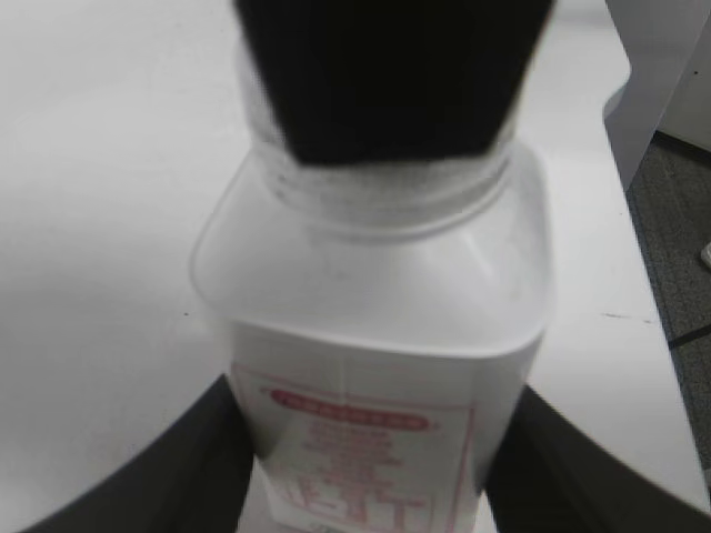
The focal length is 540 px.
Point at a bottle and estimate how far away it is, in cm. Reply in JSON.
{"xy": [389, 382], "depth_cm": 7.8}
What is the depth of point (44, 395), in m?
0.16
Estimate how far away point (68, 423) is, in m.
0.16
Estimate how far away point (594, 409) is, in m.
0.16
